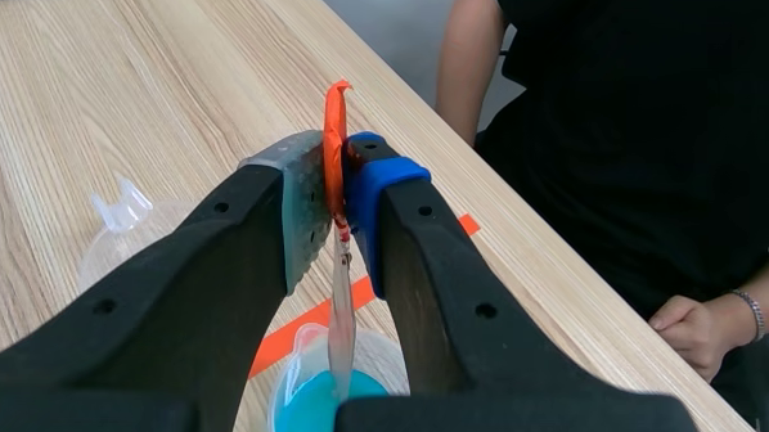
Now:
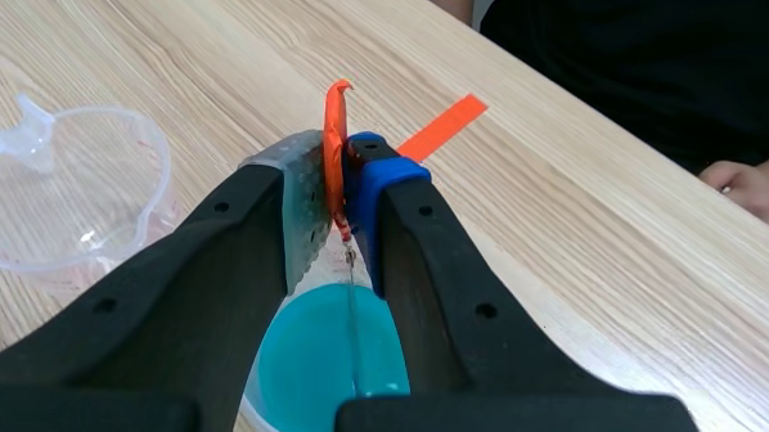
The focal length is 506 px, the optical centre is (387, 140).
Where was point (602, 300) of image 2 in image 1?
hidden
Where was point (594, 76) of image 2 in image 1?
[575, 201]
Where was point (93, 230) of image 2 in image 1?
hidden
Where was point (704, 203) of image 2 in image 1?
[643, 341]
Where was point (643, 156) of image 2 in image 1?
[601, 291]
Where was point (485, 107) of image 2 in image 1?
[478, 227]
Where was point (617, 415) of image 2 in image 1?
on the gripper
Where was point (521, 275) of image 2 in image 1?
hidden
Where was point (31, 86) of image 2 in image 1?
[111, 150]
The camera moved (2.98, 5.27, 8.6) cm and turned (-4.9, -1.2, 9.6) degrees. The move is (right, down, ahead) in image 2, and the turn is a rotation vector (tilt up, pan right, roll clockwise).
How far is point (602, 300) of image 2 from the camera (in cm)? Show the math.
In image 1: hidden, so can't triangulate
Depth: about 30.7 cm
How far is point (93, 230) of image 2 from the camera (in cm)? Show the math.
In image 1: hidden, so can't triangulate
Depth: about 30.8 cm
